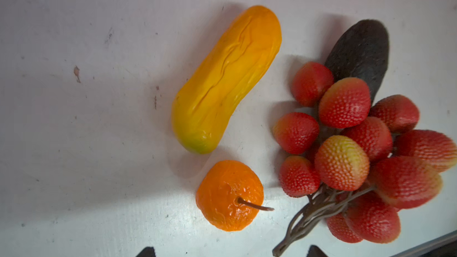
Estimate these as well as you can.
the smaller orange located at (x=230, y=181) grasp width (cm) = 5
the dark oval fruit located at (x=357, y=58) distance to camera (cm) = 16
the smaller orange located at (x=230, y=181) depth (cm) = 14
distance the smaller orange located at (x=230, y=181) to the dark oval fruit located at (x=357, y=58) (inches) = 6
